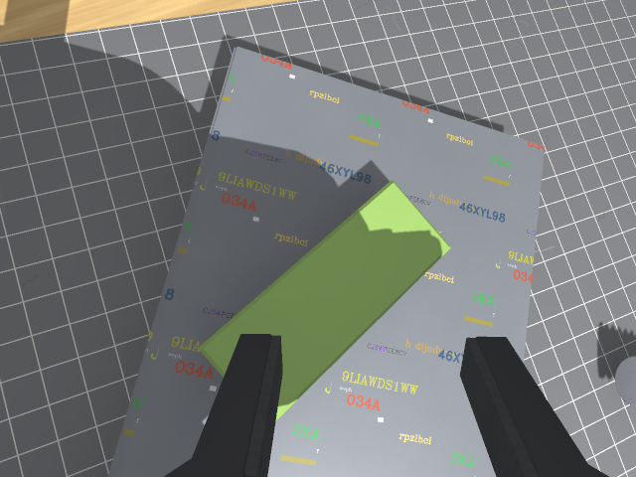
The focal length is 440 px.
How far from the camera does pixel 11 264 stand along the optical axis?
0.483 ft

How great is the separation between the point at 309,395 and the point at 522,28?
7.70 inches

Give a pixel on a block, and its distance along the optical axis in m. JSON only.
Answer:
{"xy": [336, 290], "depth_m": 0.129}

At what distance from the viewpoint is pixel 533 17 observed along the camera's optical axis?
0.213 m

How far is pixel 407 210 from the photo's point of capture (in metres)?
0.138

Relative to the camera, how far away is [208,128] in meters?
0.169

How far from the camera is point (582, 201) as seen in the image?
199mm

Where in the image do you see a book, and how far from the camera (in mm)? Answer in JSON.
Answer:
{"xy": [281, 206], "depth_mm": 146}

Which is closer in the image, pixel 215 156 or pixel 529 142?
pixel 215 156

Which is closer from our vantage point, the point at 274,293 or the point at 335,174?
the point at 274,293

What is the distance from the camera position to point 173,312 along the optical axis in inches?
5.24

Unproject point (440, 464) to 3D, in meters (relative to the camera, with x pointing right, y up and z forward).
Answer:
(0.039, -0.073, 0.141)

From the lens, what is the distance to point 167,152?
165 millimetres

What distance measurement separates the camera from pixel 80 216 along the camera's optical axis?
0.506 feet

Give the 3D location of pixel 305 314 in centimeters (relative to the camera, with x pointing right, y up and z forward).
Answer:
(-0.4, -2.2, 12.6)

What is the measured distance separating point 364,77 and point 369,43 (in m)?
0.017

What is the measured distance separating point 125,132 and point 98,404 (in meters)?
0.095

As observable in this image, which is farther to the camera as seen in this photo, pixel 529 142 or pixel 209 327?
pixel 529 142

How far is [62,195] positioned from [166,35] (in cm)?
7.3
